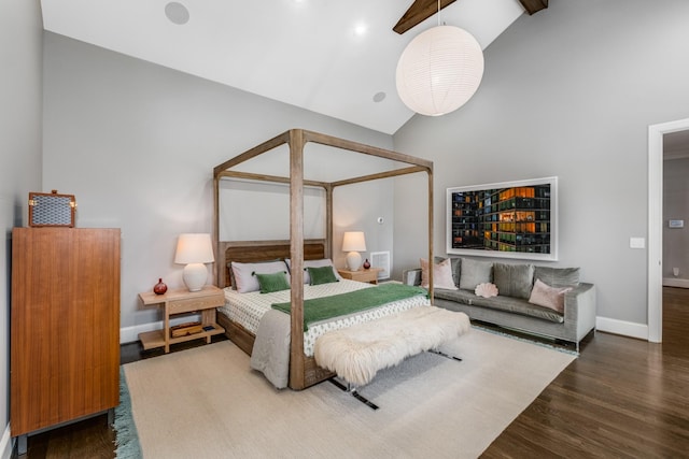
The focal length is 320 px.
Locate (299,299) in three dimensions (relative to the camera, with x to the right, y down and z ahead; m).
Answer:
(-0.35, 0.55, 2.51)

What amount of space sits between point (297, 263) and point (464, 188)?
3.65 metres

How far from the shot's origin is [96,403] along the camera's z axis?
203 centimetres

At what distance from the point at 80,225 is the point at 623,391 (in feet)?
17.0

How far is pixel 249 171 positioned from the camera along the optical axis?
4516 mm

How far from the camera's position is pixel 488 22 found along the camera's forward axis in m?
4.54

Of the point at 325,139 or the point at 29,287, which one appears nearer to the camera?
the point at 29,287

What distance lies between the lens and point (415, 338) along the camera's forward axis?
2.60 meters

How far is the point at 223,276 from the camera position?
4.11 metres

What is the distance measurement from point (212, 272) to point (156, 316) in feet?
2.60

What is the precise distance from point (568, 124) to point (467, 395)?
370cm

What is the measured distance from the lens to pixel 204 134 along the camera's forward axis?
4082mm

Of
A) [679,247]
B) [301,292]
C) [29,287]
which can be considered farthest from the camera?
[679,247]

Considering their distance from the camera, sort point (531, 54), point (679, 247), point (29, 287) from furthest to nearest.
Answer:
point (679, 247), point (531, 54), point (29, 287)

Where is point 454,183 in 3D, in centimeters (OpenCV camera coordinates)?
(186, -78, 536)

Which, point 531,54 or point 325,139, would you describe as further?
point 531,54

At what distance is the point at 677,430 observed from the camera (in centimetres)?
204

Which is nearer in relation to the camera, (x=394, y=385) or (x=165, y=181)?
(x=394, y=385)

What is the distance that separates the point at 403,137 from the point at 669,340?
475 cm

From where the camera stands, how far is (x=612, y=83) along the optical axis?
3.80 metres

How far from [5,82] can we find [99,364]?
1.71 metres

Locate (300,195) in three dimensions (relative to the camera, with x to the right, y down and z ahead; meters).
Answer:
(-0.35, -0.28, 2.54)

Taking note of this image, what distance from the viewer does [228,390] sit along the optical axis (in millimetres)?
2547
